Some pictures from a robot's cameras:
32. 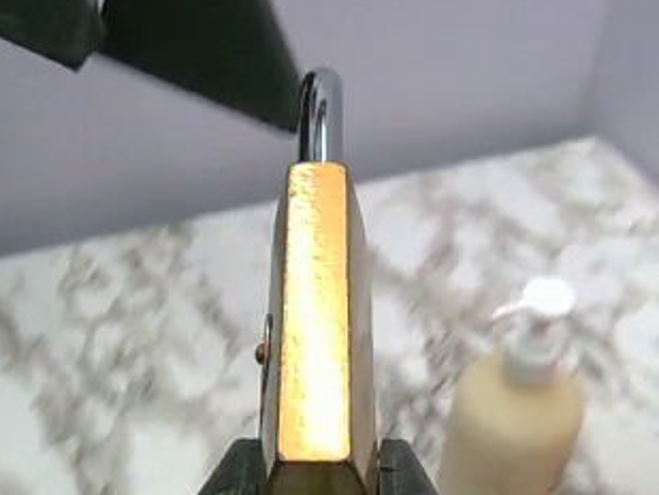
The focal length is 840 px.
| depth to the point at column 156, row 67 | 25.7 cm |
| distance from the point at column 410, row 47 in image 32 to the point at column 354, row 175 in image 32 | 14.2 cm |
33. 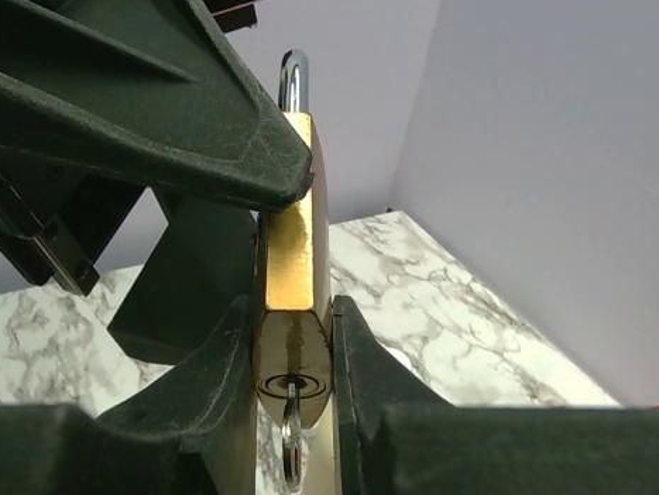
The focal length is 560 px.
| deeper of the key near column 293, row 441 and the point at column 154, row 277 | the point at column 154, row 277 |
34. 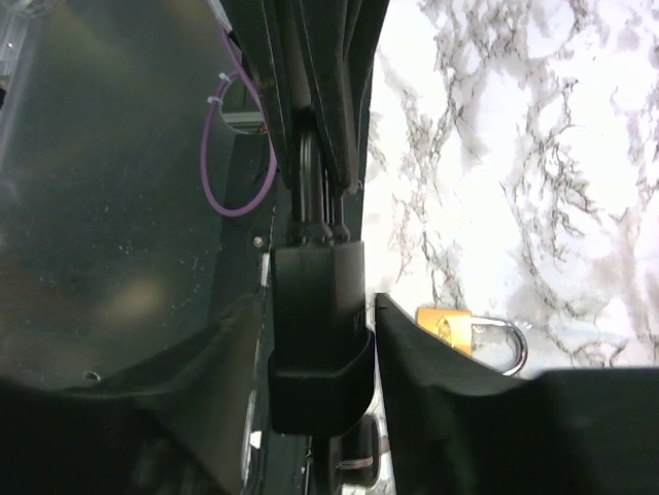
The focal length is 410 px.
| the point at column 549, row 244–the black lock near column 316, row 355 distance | 36.7 cm |
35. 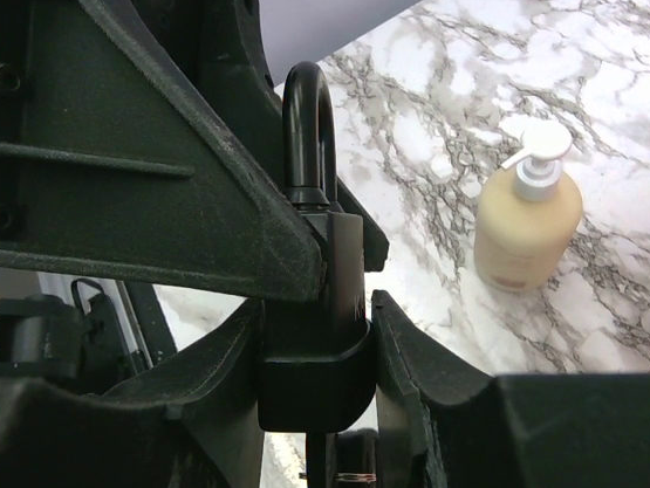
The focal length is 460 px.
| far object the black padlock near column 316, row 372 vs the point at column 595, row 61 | the point at column 595, row 61 |
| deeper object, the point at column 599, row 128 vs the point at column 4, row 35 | the point at column 599, row 128 |
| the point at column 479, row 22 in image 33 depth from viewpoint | 72.1 cm |
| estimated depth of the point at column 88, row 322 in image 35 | 52.5 cm |
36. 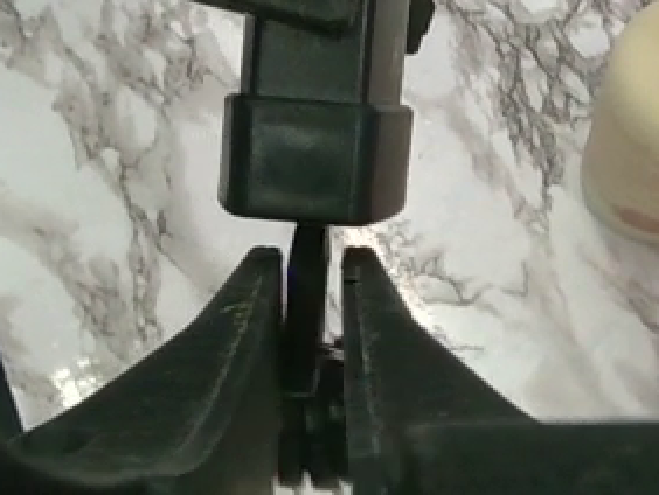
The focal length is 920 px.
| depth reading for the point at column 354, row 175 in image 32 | 89.2 cm |
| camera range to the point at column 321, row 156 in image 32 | 13.4 cm |
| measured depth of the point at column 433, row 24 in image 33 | 78.2 cm |
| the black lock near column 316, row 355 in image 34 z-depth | 9.8 cm |
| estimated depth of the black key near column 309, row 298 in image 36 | 13.6 cm |
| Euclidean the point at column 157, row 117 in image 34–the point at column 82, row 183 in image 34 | 13.0 cm |
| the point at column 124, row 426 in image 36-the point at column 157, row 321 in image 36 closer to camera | the point at column 124, row 426 in image 36 |
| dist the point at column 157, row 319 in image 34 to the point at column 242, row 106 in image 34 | 27.5 cm |
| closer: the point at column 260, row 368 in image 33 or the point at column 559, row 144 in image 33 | the point at column 260, row 368 in image 33 |
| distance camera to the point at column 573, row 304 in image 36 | 45.2 cm |
